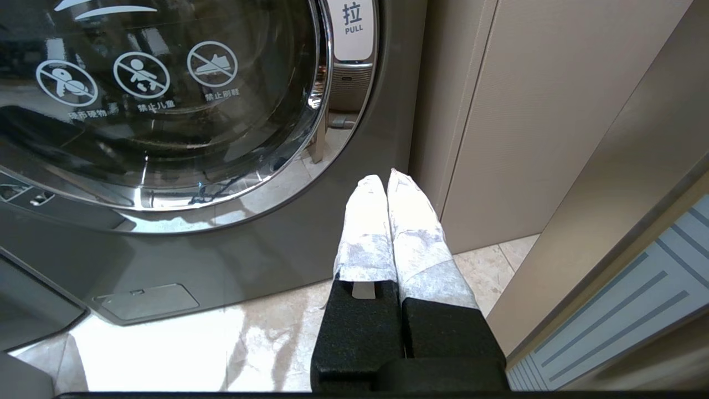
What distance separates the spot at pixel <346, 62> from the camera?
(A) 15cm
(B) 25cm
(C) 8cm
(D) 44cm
D
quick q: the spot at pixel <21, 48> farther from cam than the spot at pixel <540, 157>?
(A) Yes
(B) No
B
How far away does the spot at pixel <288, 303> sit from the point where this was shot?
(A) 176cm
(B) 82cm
B
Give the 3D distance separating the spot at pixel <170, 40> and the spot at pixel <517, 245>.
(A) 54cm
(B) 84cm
B
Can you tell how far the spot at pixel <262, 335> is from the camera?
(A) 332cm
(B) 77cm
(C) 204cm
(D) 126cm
B
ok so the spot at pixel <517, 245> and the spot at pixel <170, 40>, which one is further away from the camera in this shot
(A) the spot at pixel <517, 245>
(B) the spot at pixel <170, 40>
A
